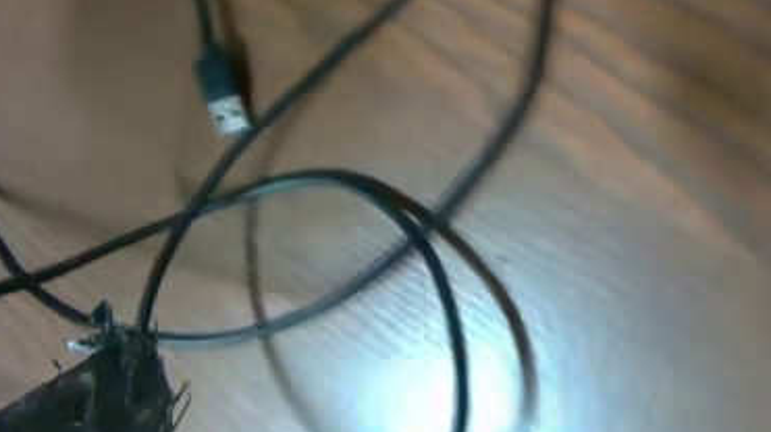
Straight-line distance, gripper fingertips to the small plug, in cm? Return JSON.

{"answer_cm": 19.3}

